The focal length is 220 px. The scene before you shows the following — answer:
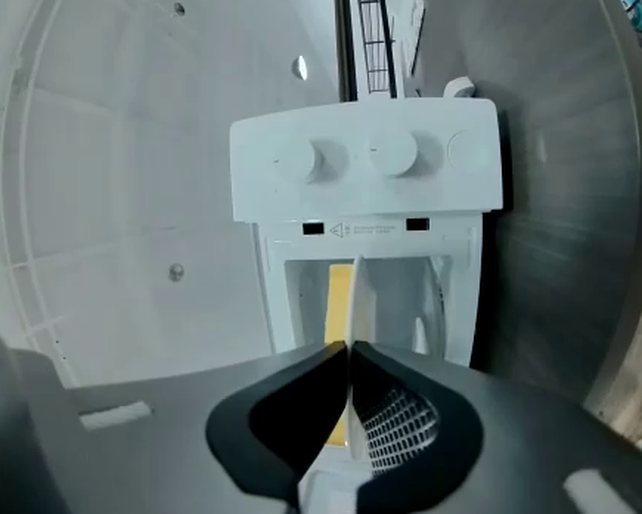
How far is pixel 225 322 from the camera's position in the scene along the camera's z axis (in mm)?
3116

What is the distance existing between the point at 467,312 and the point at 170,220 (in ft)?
11.400

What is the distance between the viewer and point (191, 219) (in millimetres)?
3154

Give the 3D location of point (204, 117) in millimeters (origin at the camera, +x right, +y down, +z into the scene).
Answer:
(-1969, -2197, 3110)

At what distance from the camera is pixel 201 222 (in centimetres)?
334.5

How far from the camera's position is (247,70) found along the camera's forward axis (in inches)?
146.81

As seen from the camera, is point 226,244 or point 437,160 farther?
point 226,244

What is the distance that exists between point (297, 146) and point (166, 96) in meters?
3.718

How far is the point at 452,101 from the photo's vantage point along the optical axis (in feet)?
0.443

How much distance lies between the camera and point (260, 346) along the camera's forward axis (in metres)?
2.725

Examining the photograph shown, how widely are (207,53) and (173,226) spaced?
9.648ft

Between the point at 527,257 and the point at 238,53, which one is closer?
the point at 527,257

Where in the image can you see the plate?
[344, 291]

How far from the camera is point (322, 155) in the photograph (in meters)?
0.171

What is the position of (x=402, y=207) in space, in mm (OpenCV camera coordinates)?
(65, -40, 170)

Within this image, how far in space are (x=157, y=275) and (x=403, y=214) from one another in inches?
129.17

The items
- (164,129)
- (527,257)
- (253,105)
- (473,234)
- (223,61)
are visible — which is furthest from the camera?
(253,105)

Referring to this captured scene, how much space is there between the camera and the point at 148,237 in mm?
2504
